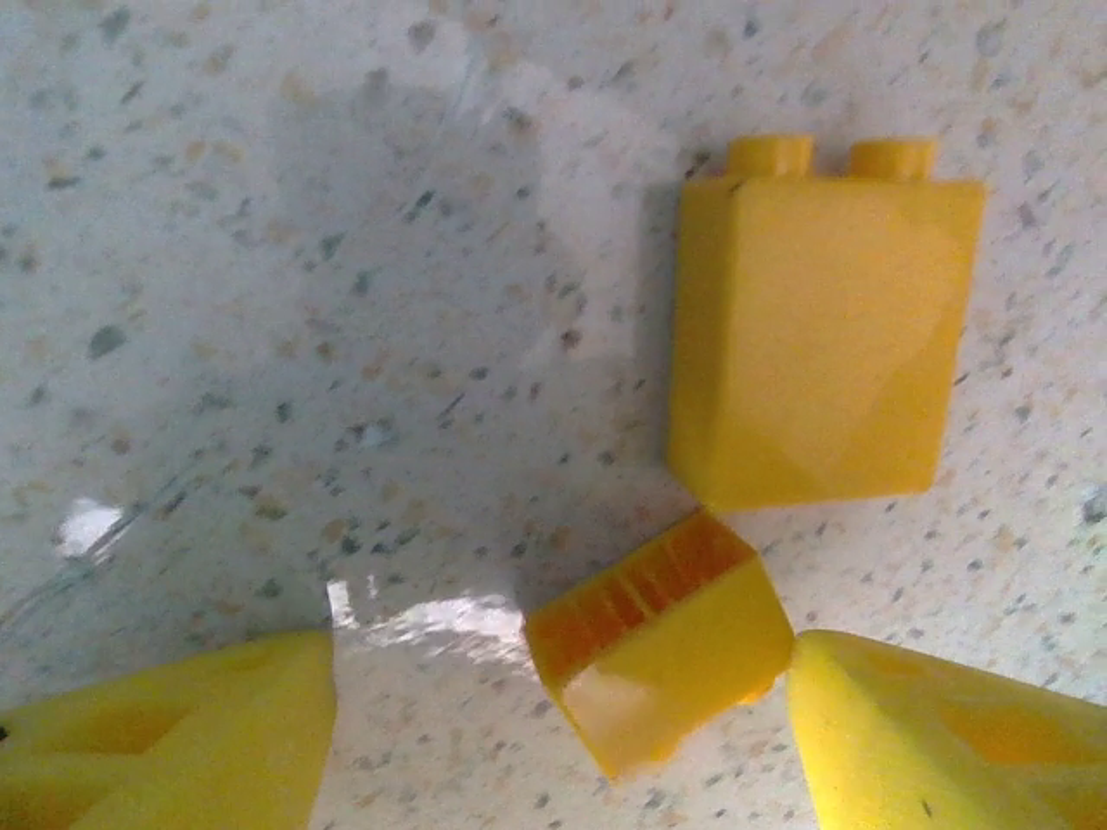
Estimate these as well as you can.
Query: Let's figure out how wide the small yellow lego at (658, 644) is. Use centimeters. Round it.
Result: Approximately 3 centimeters
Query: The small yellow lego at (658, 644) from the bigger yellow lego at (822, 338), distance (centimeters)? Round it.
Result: Approximately 4 centimeters
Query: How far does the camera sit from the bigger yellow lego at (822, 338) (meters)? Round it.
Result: Approximately 0.08 meters
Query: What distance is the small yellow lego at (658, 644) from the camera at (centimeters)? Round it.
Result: Approximately 9 centimeters
